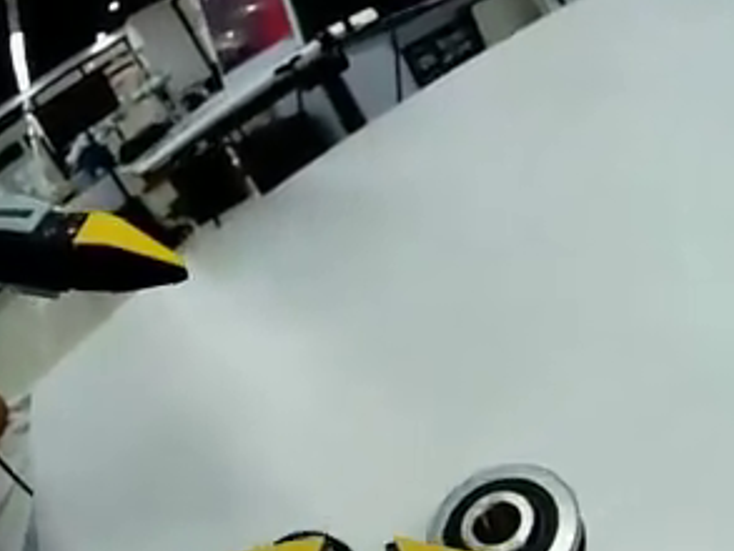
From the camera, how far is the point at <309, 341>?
0.278 m.

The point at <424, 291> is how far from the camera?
0.267 m.

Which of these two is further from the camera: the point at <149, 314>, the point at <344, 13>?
The point at <344, 13>.

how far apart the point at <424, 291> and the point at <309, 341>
0.066 m.

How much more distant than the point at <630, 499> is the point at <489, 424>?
0.049 m.

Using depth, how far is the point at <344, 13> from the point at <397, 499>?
2.682 m.

